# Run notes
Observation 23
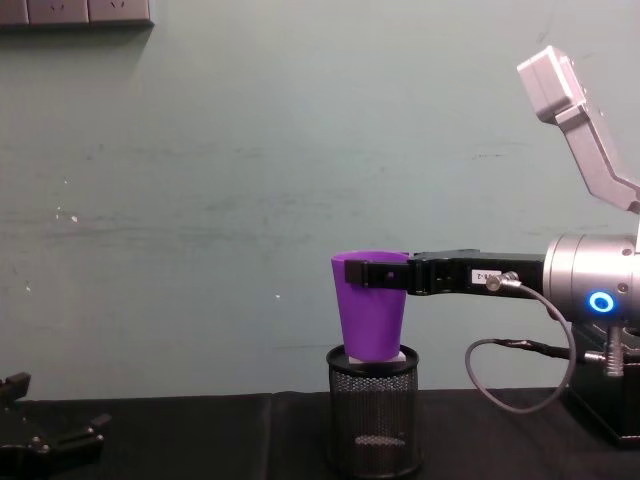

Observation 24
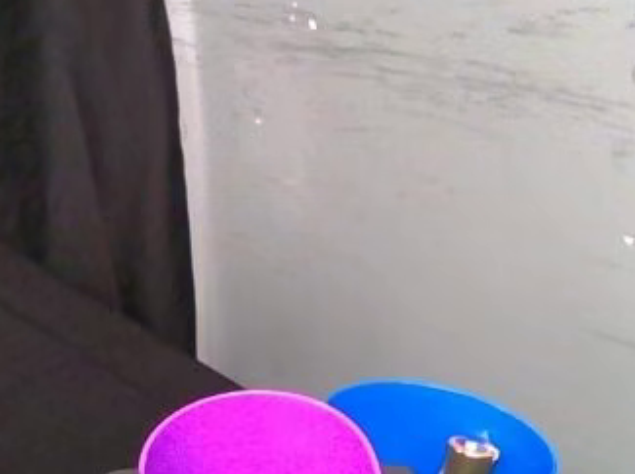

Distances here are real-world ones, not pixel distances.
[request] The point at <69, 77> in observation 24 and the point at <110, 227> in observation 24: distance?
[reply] 0.188 metres
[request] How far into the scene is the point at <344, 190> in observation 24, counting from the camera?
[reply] 0.807 metres
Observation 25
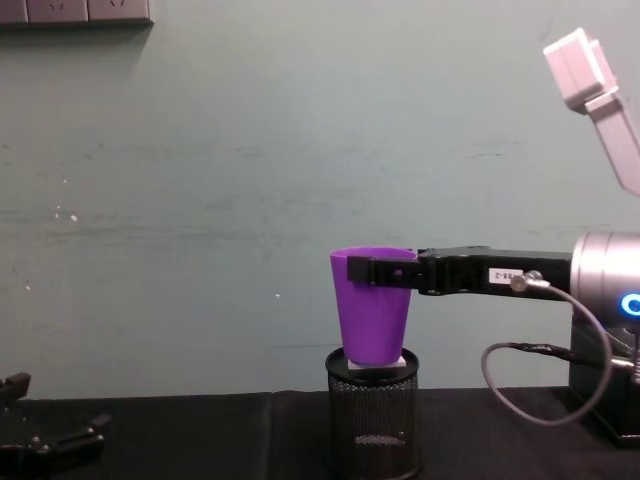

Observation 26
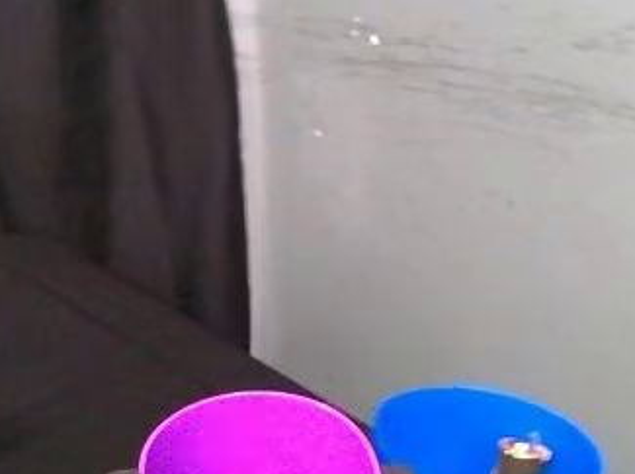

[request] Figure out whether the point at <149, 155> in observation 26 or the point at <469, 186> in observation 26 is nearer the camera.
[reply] The point at <469, 186> in observation 26
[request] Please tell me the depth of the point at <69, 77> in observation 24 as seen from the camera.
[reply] 0.823 metres
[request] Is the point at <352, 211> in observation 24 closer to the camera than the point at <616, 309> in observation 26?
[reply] No
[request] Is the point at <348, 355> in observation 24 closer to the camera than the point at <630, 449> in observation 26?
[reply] No
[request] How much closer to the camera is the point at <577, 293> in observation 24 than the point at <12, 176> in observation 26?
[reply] 0.143 metres
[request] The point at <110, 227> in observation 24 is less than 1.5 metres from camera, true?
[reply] Yes
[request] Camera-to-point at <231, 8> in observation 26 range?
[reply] 0.884 metres
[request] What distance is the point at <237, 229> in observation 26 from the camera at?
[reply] 0.964 metres
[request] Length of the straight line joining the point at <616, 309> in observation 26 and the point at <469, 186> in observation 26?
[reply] 0.169 metres
